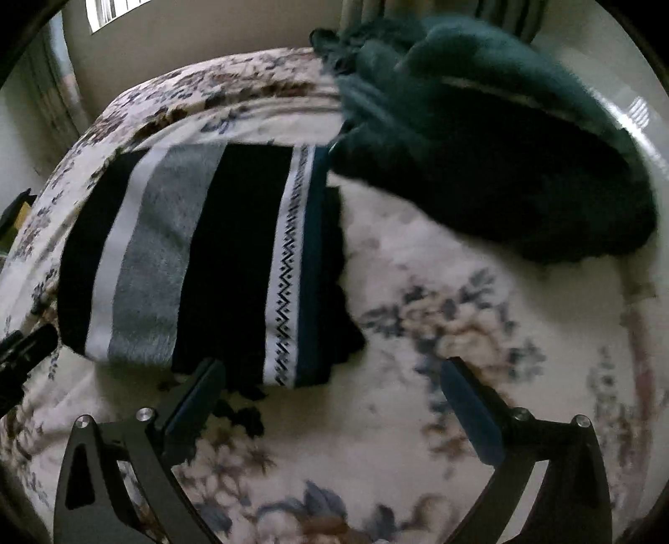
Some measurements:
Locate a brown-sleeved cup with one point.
I can't tell, because I don't see any brown-sleeved cup.
Find the distance between the surface at <397, 440> and the camera. Measure in inches.
About 8.7 inches
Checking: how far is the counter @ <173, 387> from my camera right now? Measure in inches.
I can't tell, because I don't see any counter.
